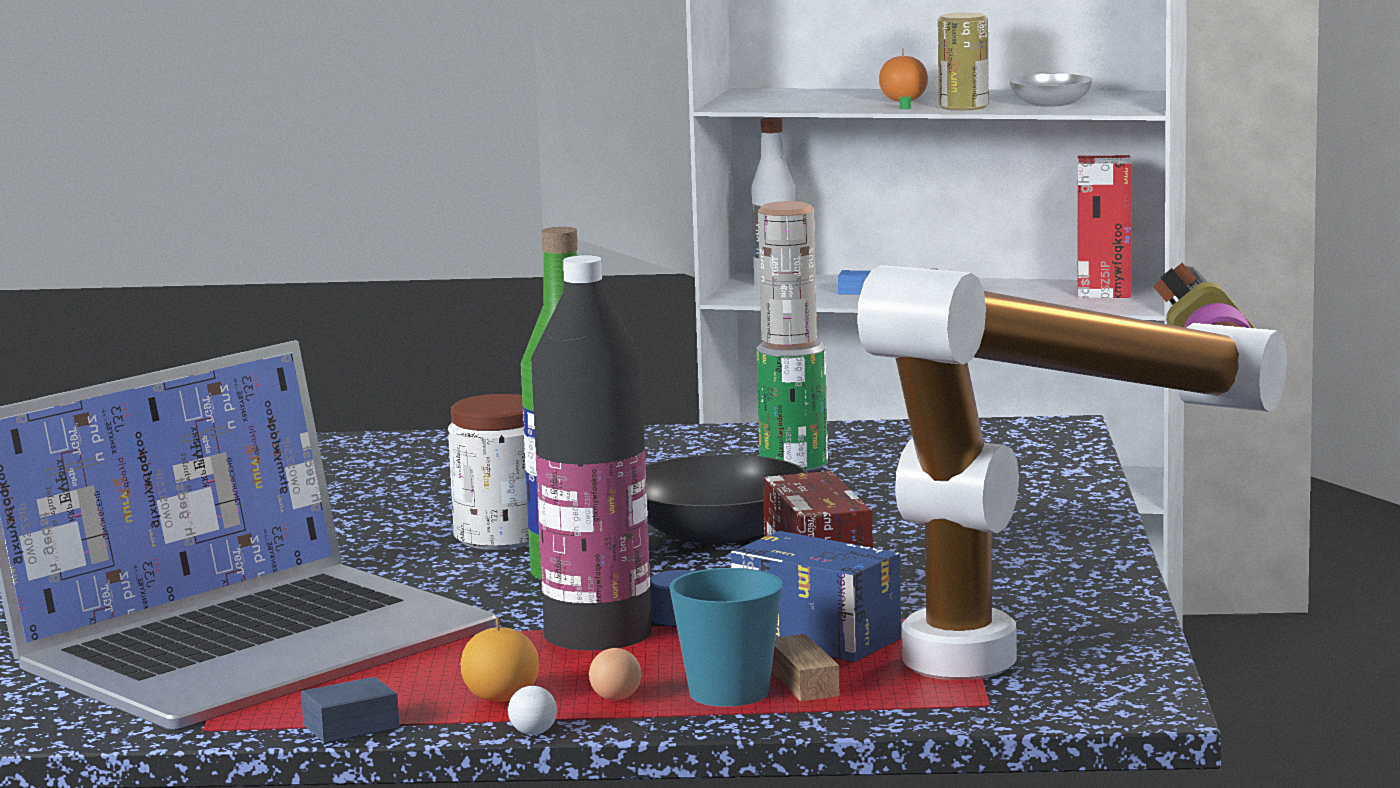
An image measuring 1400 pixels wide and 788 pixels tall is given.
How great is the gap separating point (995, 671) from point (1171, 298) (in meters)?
0.563

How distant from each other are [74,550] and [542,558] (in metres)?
0.383

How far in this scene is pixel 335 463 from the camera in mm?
3063

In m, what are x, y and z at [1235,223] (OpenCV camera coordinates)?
(0.756, -0.241, 4.377)

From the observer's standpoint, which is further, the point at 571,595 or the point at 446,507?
the point at 446,507

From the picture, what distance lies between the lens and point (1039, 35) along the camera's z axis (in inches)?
165.83

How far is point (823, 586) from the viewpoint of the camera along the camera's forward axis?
243.8cm

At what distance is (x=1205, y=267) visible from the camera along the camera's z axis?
439.4 cm

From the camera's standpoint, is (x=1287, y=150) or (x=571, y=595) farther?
(x=1287, y=150)

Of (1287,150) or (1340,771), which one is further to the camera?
(1287,150)

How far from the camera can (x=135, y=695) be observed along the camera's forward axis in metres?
2.384

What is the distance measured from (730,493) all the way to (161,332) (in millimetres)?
3882

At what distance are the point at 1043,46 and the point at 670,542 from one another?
1.643 meters

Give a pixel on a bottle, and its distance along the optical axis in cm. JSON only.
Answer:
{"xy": [590, 470], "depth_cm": 244.8}

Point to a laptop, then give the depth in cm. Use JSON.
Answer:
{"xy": [191, 546], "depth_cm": 259.7}

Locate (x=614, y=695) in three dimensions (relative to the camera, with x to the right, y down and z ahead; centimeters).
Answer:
(-6.5, 22.9, 235.5)

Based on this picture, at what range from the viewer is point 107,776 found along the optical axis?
7.551ft

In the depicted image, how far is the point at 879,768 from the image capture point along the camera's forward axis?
228.1 centimetres

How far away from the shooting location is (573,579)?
8.115 feet
